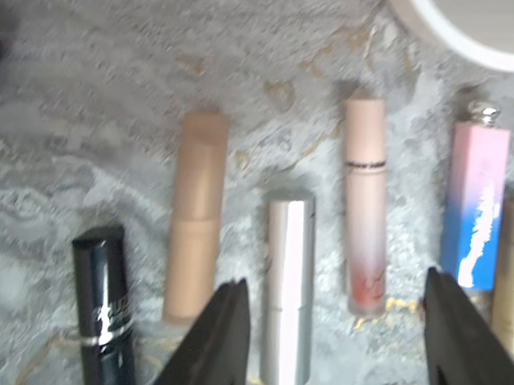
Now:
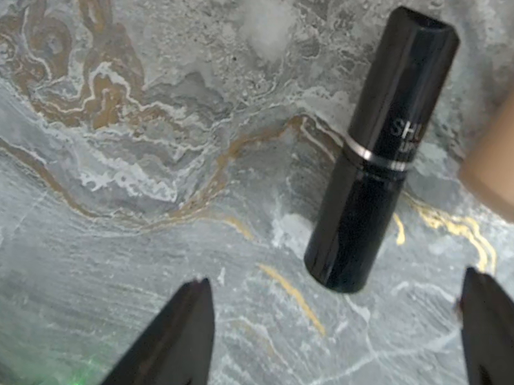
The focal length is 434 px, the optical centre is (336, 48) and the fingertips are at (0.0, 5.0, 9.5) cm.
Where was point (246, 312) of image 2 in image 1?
out of view
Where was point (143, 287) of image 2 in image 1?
out of view
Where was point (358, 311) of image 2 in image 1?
out of view
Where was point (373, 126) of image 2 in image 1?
[89, 319]
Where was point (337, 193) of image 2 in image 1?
[89, 374]
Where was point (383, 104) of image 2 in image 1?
[89, 302]
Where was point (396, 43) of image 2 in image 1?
[80, 264]
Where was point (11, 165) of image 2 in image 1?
out of view
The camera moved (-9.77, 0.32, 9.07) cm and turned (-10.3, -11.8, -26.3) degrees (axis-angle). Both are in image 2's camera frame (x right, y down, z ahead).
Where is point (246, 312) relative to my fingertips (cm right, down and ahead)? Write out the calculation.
Same point in image 1: out of view, so can't triangulate
Depth ≈ 14.1 cm
Right of the camera ≈ -2.9 cm
Down from the camera ≈ 8.0 cm
Offset = (right, down, depth) − fingertips = (-2.9, 8.0, 14.1) − (0.0, 5.0, 9.5) = (-2.9, 3.0, 4.6) cm
Would closing now pinch that exact spot? no
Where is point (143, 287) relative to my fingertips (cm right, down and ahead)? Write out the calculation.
Same point in image 1: out of view, so can't triangulate
Depth ≈ 14.2 cm
Right of the camera ≈ -6.3 cm
Down from the camera ≈ 7.3 cm
Offset = (right, down, depth) − fingertips = (-6.3, 7.3, 14.2) − (0.0, 5.0, 9.5) = (-6.3, 2.3, 4.7) cm
Would closing now pinch that exact spot? no
